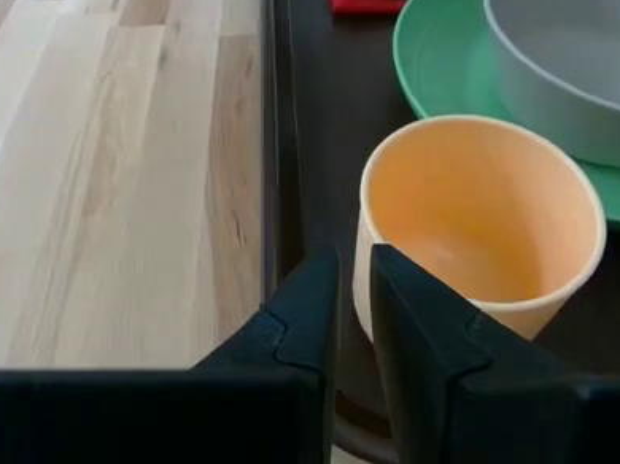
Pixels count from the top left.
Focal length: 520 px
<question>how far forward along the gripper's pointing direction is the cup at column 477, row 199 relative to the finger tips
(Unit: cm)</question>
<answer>12.6</answer>
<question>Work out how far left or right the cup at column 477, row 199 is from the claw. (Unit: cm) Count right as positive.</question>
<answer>6.6</answer>
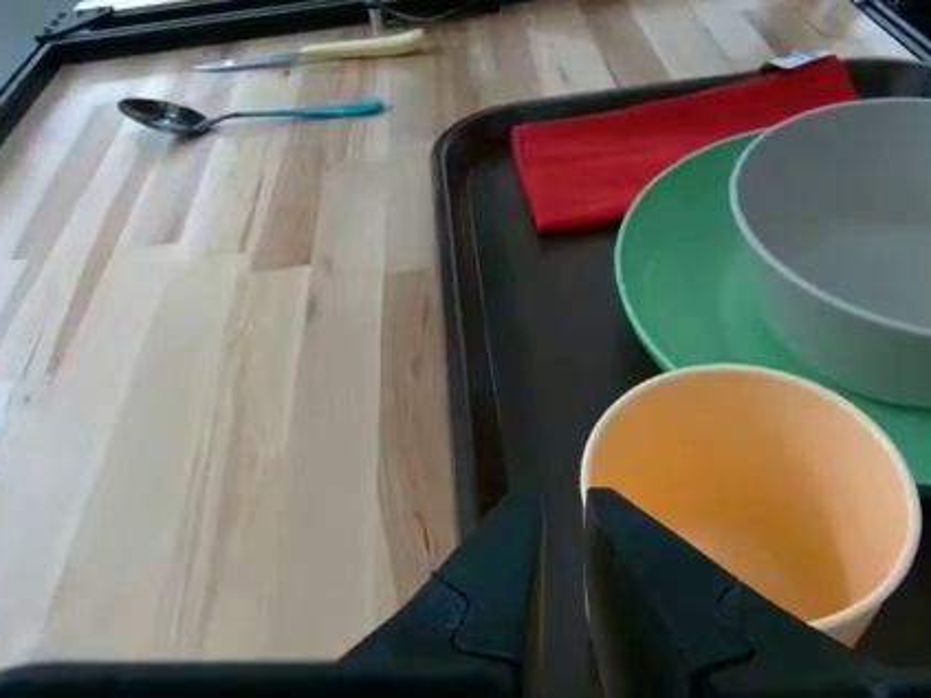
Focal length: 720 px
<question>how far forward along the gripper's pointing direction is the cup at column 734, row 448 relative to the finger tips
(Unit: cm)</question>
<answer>11.9</answer>
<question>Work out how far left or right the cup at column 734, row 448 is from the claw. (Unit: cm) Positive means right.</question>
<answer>6.4</answer>
